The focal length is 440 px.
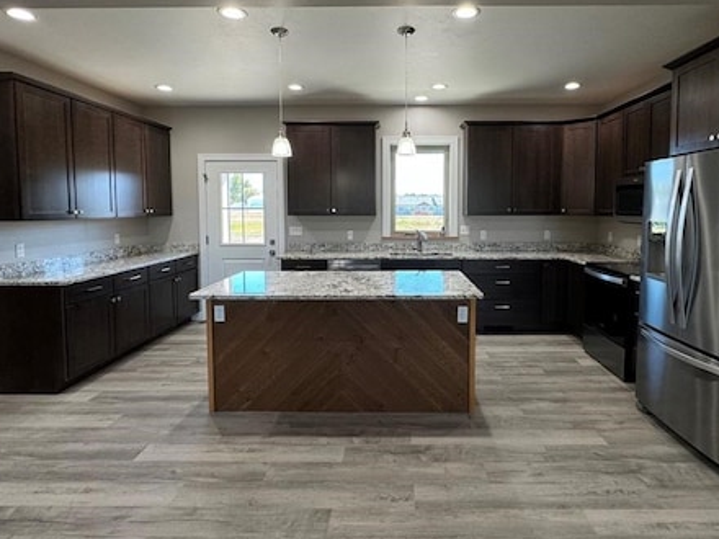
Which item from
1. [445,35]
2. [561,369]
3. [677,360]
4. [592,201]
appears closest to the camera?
[677,360]

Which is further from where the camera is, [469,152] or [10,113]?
[469,152]

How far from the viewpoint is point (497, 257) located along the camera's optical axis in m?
4.92

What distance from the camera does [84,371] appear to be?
394 cm

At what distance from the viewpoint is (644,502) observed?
2.19 m

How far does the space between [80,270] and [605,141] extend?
549cm

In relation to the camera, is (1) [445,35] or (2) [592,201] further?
(2) [592,201]

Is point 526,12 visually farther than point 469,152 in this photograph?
No

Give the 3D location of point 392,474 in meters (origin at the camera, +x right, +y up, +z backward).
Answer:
(0.20, -1.11, -2.50)

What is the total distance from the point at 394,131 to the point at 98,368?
4006 millimetres

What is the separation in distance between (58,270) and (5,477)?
217cm

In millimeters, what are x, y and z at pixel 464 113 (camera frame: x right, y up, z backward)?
(1354, 1992, -5261)

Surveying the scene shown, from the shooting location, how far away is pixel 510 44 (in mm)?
3197

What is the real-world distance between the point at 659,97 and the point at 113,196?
5.34m

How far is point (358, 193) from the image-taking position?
210 inches

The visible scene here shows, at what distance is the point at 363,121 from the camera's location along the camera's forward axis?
524 cm

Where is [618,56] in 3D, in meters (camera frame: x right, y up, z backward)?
(2.20, 1.81, -3.38)

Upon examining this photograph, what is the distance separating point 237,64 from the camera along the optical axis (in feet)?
12.6

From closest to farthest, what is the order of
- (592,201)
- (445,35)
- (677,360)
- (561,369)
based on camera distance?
(677,360), (445,35), (561,369), (592,201)

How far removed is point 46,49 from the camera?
3.60 m

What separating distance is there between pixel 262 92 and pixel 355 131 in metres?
1.15

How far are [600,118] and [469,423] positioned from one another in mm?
3677

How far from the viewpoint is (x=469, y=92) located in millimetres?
4627
